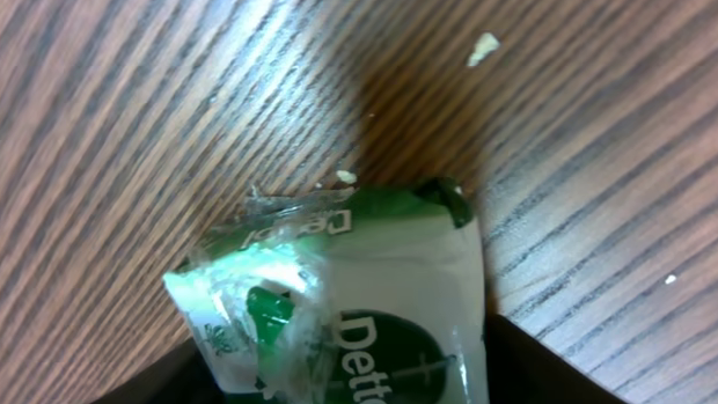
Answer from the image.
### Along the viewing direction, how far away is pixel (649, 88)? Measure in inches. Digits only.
2.9

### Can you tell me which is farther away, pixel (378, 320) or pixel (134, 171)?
pixel (134, 171)

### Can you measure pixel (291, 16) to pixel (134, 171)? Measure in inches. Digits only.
1.9

